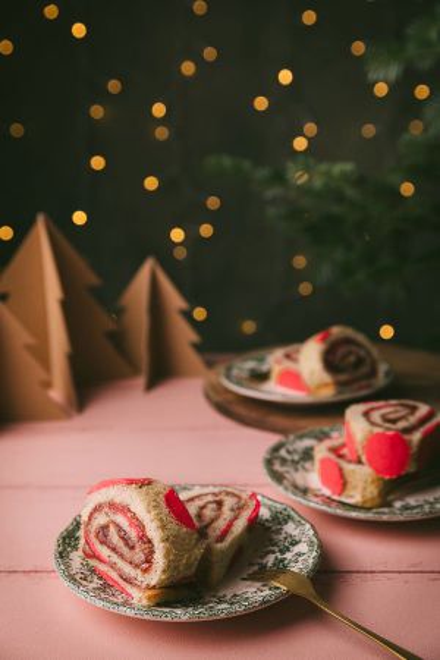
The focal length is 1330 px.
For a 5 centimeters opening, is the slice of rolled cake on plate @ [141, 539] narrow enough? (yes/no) No.
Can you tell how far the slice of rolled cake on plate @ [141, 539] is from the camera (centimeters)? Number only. 84.6
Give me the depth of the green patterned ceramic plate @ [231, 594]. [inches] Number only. 33.5
